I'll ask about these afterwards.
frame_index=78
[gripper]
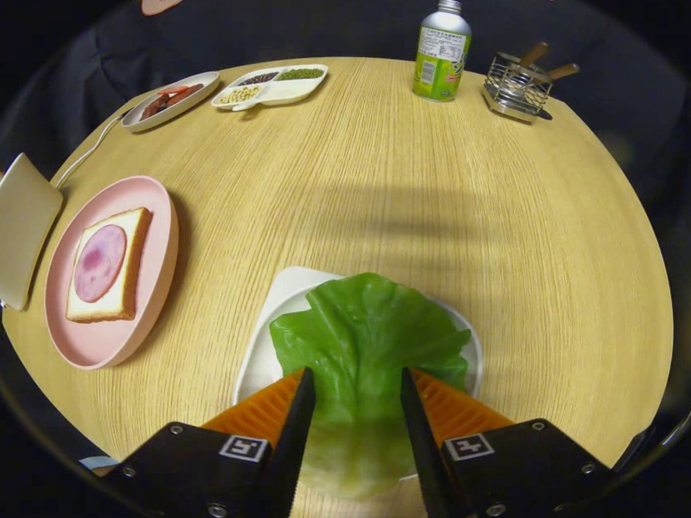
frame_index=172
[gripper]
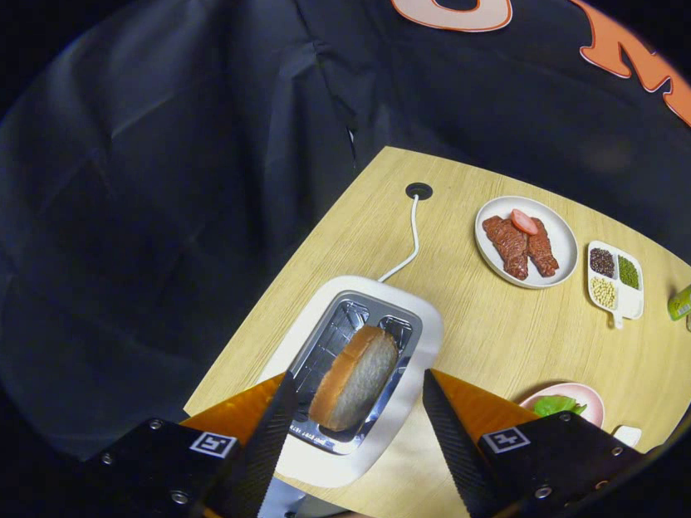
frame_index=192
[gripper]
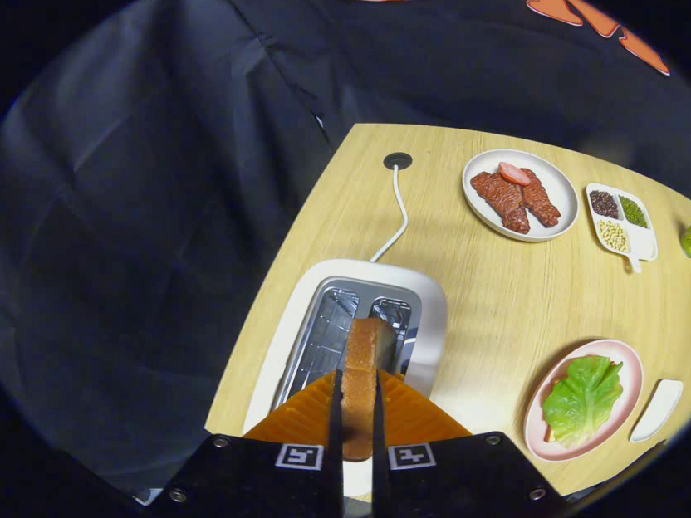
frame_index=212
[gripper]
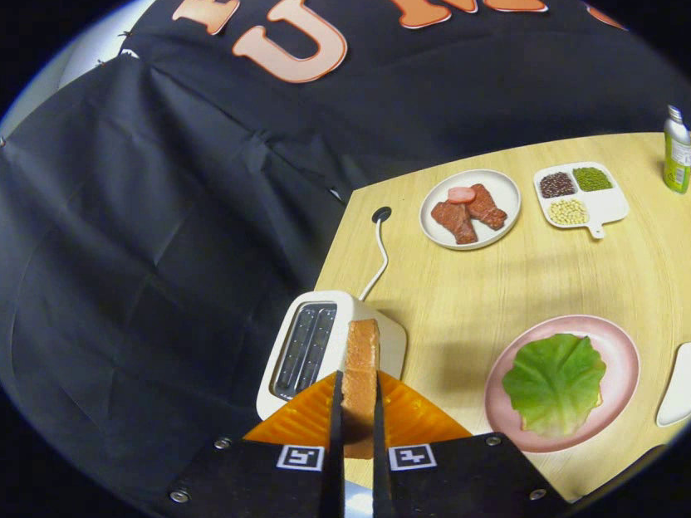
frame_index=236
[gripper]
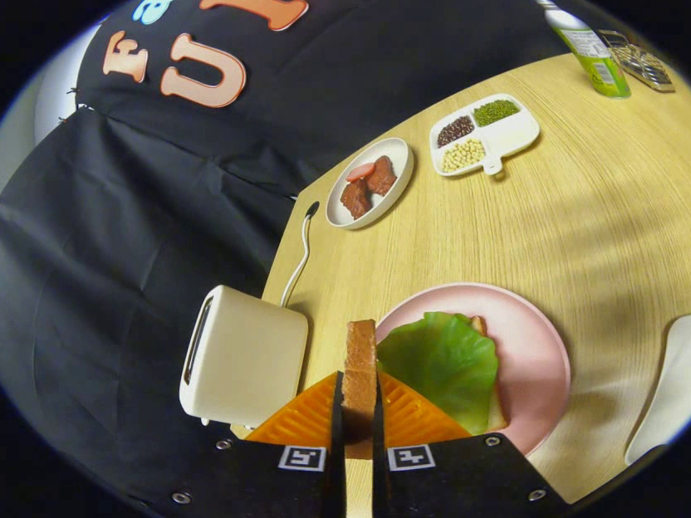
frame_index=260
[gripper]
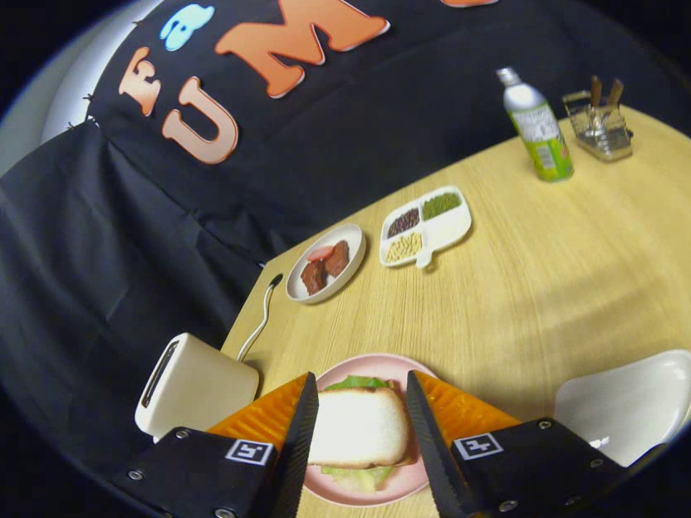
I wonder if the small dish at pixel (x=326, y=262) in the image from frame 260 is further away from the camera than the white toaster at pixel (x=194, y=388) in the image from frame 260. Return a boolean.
True
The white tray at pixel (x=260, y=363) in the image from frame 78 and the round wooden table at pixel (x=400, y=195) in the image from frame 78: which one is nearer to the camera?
The closer one is the white tray.
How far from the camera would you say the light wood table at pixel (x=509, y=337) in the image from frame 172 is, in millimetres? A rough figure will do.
I'd say 331 millimeters.
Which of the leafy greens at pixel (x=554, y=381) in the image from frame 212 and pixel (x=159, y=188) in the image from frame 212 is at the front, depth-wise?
Going with the leafy greens at pixel (x=554, y=381) in the image from frame 212.
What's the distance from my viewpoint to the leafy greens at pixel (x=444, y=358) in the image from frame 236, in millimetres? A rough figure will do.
The depth is 190 millimeters.
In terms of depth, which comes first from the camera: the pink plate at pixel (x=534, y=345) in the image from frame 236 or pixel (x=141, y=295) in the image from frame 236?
The pink plate at pixel (x=534, y=345) in the image from frame 236, by the look of it.
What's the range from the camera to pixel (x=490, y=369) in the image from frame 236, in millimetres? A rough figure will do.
It's about 160 millimeters away.
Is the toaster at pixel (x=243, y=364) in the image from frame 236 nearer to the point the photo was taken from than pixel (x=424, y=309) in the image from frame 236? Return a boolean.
False
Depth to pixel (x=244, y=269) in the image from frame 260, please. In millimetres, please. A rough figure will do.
Depth: 1085 millimeters.
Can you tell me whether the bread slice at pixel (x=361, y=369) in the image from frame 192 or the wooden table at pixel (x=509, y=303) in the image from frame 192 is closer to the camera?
Going with the bread slice.
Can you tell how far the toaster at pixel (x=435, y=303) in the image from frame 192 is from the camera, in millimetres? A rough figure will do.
185 millimeters, roughly.
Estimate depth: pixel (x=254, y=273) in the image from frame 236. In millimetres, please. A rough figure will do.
Close to 1019 millimeters.
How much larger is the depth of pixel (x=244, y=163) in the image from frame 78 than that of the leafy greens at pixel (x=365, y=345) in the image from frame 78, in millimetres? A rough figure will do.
Pixel (x=244, y=163) in the image from frame 78 sits 107 millimeters further back.
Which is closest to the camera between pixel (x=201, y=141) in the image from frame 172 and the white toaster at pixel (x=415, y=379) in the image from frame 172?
The white toaster at pixel (x=415, y=379) in the image from frame 172 is closer to the camera.
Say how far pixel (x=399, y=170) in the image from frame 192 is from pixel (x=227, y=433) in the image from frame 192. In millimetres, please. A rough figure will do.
Just about 581 millimeters.
